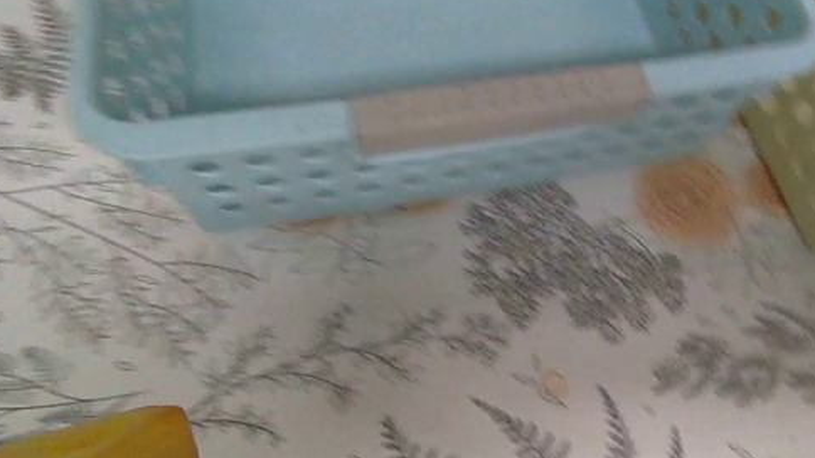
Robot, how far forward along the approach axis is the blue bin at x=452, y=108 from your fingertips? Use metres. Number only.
0.09

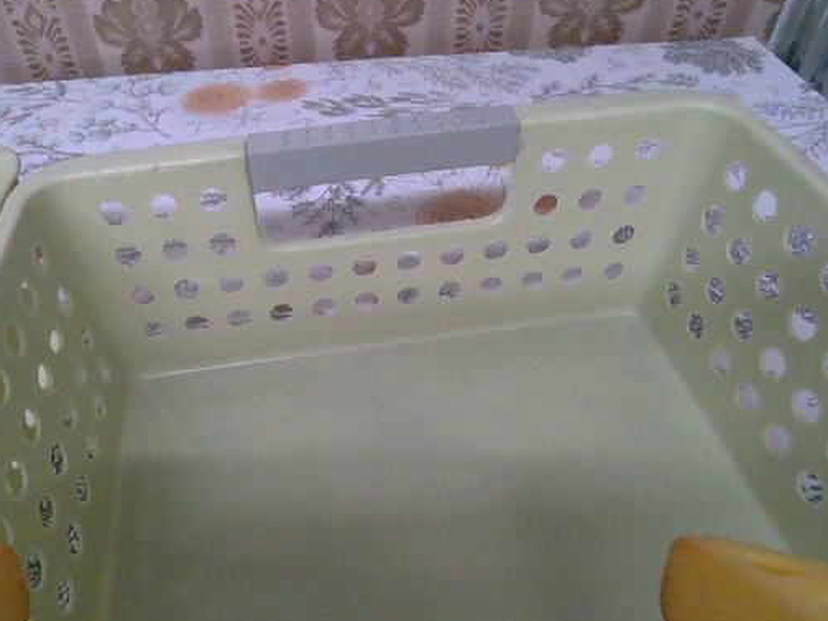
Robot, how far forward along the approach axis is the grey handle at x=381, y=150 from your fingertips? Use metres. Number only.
0.12

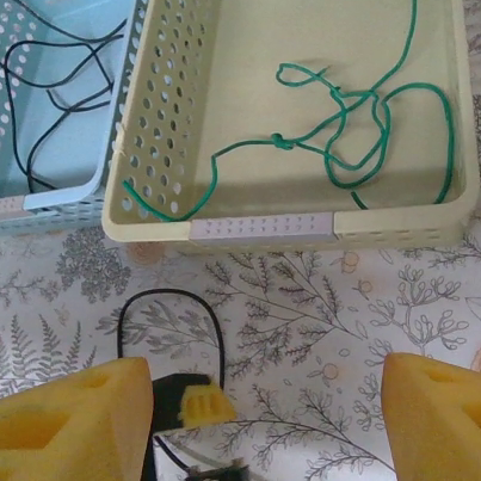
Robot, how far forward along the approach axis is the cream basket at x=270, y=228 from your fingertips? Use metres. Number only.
0.14

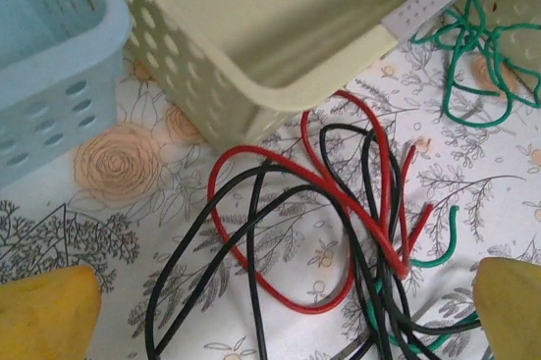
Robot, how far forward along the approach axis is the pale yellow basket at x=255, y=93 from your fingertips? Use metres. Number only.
0.04

